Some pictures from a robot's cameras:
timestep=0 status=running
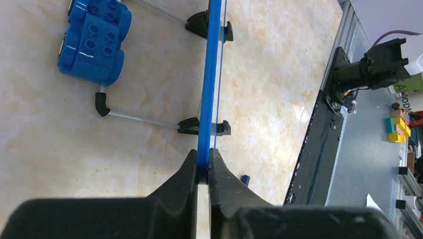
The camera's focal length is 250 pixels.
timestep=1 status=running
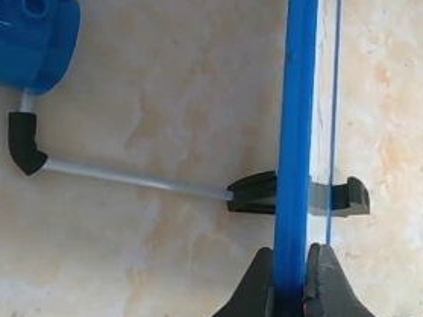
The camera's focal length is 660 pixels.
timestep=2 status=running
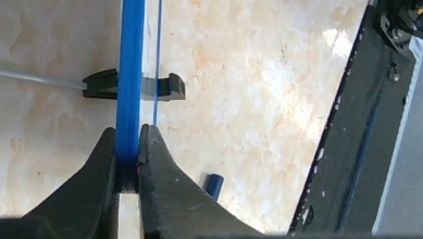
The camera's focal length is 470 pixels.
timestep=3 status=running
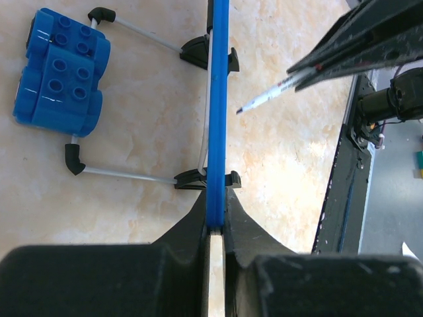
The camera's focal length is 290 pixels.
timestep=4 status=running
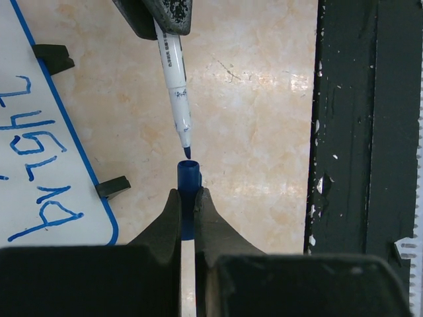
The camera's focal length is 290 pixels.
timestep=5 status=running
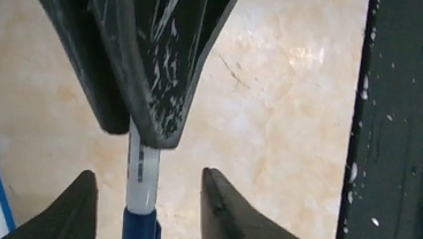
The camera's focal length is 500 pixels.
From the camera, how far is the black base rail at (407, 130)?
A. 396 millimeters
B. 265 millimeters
A
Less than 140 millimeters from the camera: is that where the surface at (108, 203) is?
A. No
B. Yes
A
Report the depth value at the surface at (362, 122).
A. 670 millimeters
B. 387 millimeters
B
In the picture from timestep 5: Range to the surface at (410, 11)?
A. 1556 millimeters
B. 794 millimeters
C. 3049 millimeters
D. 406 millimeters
D
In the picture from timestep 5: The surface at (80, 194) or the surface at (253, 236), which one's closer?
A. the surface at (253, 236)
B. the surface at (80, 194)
A
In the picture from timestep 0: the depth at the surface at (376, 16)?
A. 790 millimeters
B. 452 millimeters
A
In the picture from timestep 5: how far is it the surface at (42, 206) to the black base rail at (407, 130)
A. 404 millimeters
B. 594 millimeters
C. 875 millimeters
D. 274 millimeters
D
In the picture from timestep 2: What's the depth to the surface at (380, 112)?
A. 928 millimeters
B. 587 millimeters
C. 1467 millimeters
B
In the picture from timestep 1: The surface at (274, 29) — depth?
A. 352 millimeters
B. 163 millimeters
A
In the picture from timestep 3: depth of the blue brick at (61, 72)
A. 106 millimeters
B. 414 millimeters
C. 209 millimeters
C
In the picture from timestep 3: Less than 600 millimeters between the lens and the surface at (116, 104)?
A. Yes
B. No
A
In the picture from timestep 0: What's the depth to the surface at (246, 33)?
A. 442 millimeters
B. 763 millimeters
A
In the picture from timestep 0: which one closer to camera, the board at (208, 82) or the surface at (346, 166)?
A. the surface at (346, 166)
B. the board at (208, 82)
B
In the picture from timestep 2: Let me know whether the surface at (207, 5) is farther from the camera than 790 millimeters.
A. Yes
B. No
B
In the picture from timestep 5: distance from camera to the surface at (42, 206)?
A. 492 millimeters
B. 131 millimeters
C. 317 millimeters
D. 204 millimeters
C
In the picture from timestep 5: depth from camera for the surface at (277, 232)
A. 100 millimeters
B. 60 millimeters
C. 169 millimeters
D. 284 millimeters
A
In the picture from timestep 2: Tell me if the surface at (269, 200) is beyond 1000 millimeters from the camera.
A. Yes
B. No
B
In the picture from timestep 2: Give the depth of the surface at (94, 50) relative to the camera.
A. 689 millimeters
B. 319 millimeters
B
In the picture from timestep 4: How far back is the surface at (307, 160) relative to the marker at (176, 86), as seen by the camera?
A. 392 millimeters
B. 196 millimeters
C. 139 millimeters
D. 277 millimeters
B
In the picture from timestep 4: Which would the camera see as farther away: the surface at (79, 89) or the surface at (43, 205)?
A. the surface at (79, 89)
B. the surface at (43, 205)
A
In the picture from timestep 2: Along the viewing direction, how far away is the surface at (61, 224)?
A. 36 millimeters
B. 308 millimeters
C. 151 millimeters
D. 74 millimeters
D
